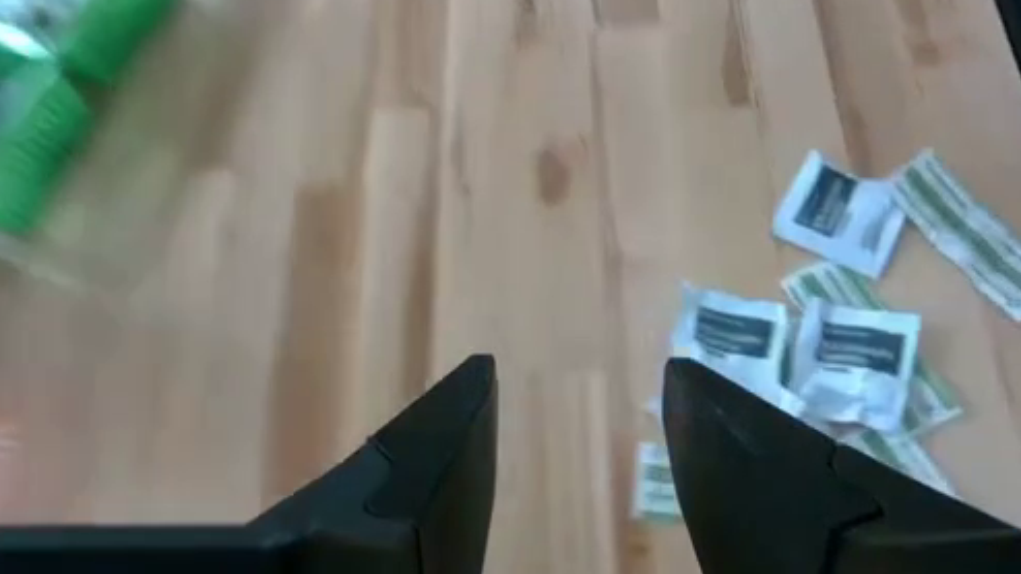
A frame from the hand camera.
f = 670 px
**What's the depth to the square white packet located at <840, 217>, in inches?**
13.1 inches.

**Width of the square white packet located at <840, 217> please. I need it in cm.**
5.7 centimeters.

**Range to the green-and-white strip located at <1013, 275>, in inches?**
12.3 inches.

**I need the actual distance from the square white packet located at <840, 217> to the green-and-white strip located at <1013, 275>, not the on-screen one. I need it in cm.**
8.1 centimeters.

